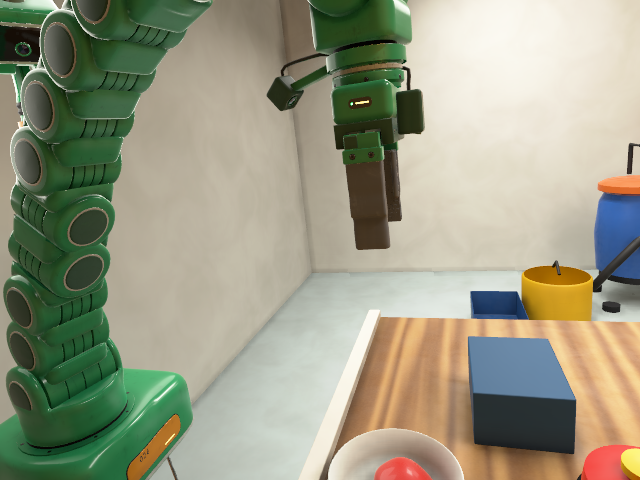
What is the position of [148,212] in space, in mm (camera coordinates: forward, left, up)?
(2008, 815, 131)

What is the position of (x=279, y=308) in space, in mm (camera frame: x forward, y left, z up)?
(3475, 333, -563)

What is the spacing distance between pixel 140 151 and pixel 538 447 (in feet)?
6.35

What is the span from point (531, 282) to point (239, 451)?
1969 millimetres

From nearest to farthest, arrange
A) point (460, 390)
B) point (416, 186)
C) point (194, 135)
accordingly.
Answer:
point (460, 390), point (194, 135), point (416, 186)

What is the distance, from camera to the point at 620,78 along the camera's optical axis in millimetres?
3164

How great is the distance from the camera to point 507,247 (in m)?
3.70

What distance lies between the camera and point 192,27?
241.2 cm

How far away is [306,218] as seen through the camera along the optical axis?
4.16 m

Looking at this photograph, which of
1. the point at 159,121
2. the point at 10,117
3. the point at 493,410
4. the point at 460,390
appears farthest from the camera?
the point at 159,121

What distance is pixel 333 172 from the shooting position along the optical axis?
13.006ft

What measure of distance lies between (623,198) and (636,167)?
87.0cm

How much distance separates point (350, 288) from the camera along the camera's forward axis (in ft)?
12.29

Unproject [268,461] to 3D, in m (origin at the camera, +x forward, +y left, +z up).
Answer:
(1.819, 0.222, -0.954)

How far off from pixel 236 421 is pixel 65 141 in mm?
1889

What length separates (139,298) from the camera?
193.1 centimetres

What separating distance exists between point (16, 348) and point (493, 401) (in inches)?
28.79

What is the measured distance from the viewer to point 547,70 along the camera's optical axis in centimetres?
328.0

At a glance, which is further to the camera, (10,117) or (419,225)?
(419,225)

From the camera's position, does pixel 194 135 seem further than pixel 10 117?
Yes

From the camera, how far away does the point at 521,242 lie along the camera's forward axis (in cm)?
365.7

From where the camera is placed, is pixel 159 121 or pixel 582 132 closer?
pixel 159 121

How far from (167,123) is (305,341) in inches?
63.44
